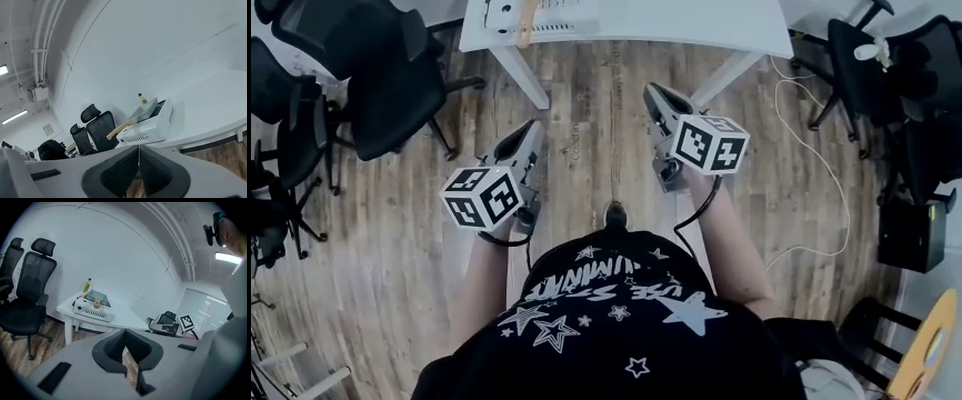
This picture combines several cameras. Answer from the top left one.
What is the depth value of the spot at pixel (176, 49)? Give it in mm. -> The depth is 653 millimetres.
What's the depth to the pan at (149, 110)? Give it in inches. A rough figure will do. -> Maybe 17 inches.
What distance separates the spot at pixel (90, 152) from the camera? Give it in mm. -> Approximately 1501 millimetres.
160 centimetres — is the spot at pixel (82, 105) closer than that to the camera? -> no
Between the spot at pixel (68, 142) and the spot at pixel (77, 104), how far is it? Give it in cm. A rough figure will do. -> 243 centimetres or so.
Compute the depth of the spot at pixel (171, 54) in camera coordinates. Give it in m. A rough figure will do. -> 0.70 metres or so.
